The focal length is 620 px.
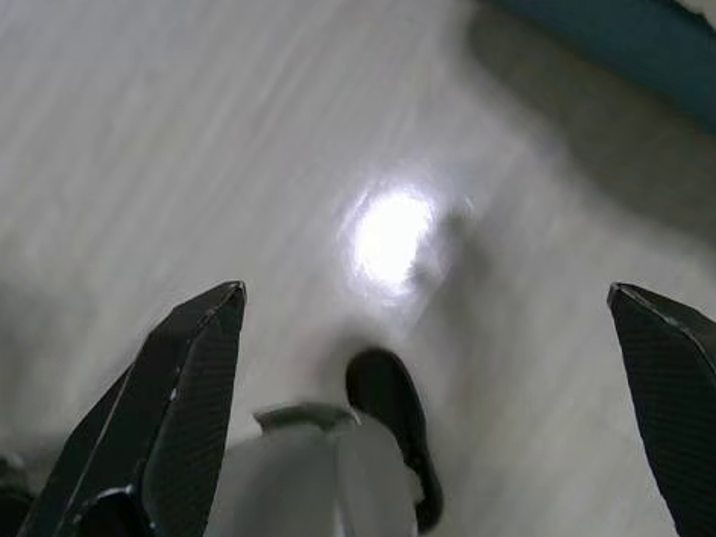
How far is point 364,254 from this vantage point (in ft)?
2.142

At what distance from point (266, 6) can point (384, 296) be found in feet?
1.101

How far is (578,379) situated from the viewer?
0.639 meters

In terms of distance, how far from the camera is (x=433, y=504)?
0.635 metres

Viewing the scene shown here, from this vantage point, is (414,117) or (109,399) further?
(414,117)

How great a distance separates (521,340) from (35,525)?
61.2 centimetres

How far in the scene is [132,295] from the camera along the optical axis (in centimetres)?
67.9

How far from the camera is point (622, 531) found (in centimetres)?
63.9

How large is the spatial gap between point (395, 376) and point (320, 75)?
32.5cm

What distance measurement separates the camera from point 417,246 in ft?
2.125

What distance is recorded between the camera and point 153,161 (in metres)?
0.670

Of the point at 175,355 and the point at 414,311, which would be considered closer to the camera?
the point at 175,355

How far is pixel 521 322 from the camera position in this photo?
0.644 m

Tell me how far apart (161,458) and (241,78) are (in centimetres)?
63.2

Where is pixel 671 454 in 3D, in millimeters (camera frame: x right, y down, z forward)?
(46, 27, 91)

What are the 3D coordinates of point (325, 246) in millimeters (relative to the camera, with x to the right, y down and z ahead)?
(-36, -24, 656)

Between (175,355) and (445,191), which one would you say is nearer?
(175,355)

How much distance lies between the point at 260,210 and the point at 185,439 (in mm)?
591

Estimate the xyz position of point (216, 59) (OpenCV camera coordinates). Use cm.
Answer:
(-15.5, -22.6, 65.8)

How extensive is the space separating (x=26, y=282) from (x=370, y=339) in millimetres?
385

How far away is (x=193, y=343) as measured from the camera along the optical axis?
88 mm
